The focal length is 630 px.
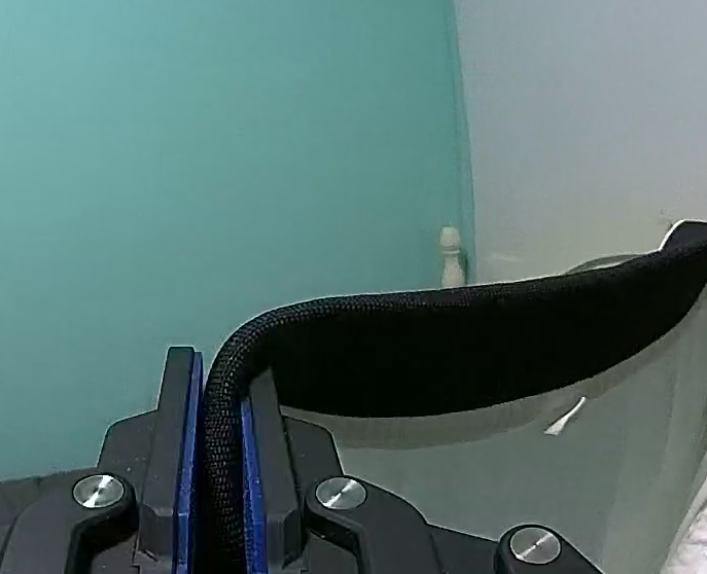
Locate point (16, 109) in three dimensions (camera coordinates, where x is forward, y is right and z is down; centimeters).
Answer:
(118.4, -71.6, -37.3)

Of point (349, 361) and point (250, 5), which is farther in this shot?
point (250, 5)

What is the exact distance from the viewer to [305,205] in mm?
1543

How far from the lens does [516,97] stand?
1.54 m

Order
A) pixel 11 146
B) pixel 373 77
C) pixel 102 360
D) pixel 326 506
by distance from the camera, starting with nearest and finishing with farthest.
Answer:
pixel 326 506, pixel 11 146, pixel 102 360, pixel 373 77

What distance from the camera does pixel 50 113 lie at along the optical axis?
122.2cm

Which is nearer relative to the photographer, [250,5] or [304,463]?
[304,463]

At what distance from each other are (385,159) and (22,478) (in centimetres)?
120.0

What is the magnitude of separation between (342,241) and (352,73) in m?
0.43

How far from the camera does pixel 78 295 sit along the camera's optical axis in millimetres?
1313

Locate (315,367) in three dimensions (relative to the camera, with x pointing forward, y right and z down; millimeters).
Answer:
(132, -8, 17)

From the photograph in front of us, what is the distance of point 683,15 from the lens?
103.6cm

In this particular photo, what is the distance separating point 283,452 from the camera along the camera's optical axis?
3.66 inches

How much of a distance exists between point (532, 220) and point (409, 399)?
4.846ft

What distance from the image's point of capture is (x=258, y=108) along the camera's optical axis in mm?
1451

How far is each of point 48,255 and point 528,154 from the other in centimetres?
116.6

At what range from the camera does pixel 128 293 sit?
1.37 m

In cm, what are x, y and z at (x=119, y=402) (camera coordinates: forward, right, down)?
(139.0, -52.9, 28.1)

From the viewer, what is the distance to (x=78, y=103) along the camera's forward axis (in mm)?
1248

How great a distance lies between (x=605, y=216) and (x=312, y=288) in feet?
2.39

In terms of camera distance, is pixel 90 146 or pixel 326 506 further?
pixel 90 146

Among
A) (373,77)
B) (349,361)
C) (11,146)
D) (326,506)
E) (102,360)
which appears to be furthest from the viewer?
(373,77)

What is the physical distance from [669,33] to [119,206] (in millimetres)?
1228
